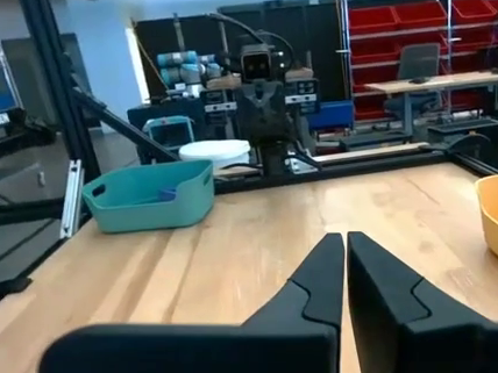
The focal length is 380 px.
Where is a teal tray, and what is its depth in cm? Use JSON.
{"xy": [133, 208], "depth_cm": 59.8}
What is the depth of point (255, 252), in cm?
51.4
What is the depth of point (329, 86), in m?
3.872
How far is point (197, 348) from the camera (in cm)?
3.7
